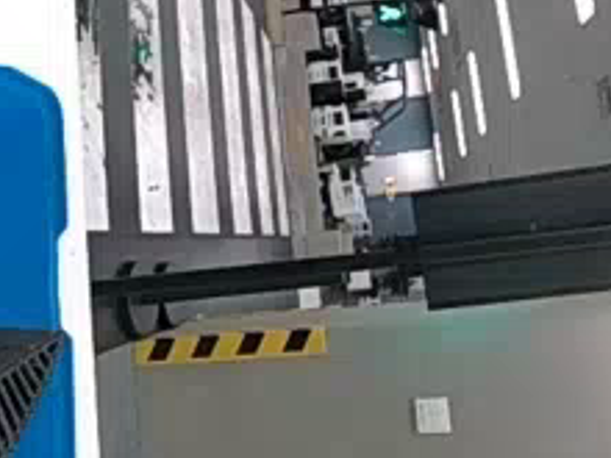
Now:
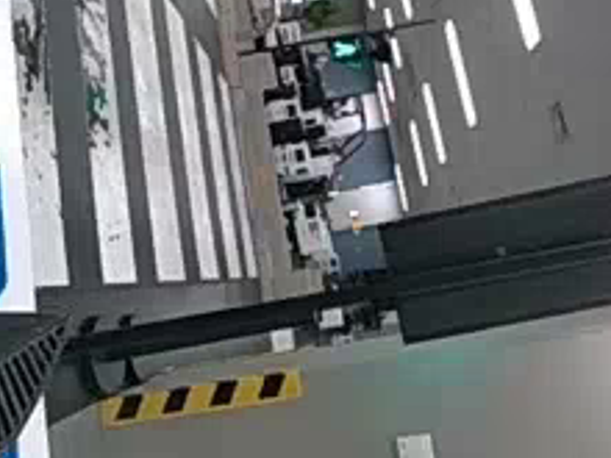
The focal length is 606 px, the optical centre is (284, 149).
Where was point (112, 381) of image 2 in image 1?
[146, 323]
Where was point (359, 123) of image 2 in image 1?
[400, 89]
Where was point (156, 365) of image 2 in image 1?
[188, 311]
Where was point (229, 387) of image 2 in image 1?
[255, 338]
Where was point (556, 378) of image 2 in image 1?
[579, 355]
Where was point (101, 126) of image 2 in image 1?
[145, 79]
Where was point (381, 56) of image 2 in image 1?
[428, 22]
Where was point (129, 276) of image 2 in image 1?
[165, 226]
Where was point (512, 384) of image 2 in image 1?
[533, 357]
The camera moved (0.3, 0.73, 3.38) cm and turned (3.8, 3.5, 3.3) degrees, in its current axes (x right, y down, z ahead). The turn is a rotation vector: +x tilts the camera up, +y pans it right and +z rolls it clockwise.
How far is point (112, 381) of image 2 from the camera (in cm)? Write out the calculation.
Same point in image 1: (146, 323)
Lens distortion: small
Corrected for the turn = (146, 323) rotated by (-3.8, -3.5, -3.3) degrees = (115, 380)
Parallax in x = 115 − 112 = 3 px, too small to triangulate
Estimated depth ≈ 243.5 cm
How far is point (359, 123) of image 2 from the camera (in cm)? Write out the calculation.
Same point in image 1: (400, 89)
Lens distortion: small
Corrected for the turn = (400, 89) rotated by (-3.8, -3.5, -3.3) degrees = (359, 124)
Parallax in y = 124 − 123 = 1 px, too small to triangulate
Estimated depth ≈ 804.7 cm
